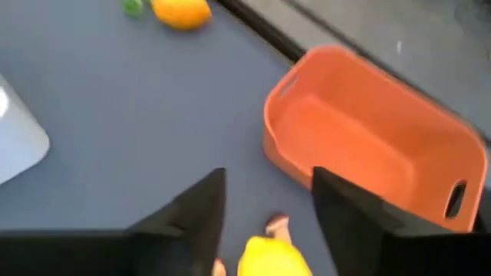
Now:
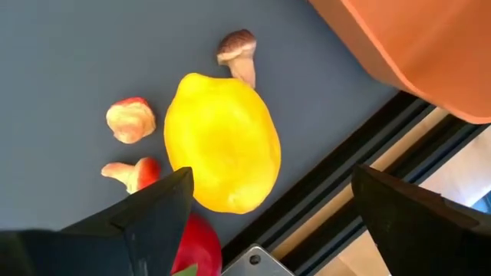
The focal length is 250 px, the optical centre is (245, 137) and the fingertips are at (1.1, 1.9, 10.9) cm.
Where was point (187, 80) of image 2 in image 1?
[253, 239]
